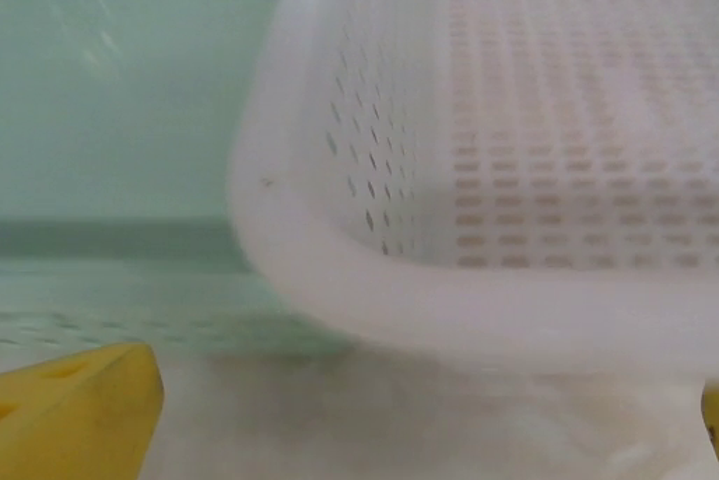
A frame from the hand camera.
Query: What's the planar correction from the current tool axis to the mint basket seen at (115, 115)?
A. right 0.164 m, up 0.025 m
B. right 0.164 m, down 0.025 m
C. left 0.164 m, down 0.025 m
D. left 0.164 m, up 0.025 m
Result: C
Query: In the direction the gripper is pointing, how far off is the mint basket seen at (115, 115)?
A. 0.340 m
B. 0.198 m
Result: B
